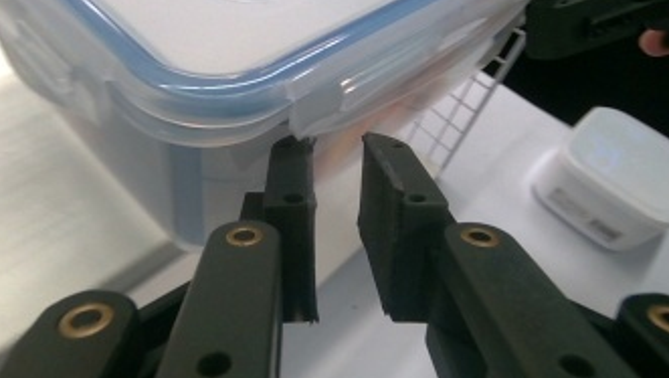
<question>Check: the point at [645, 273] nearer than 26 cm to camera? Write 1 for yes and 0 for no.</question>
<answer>0</answer>
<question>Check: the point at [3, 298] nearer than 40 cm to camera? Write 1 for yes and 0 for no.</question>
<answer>1</answer>
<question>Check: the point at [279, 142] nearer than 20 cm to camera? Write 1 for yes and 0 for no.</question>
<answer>1</answer>
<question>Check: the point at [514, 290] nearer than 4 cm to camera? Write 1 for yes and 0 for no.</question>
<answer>0</answer>
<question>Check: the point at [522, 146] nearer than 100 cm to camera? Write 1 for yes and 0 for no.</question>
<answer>1</answer>
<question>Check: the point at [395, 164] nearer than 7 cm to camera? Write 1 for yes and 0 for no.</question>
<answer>0</answer>
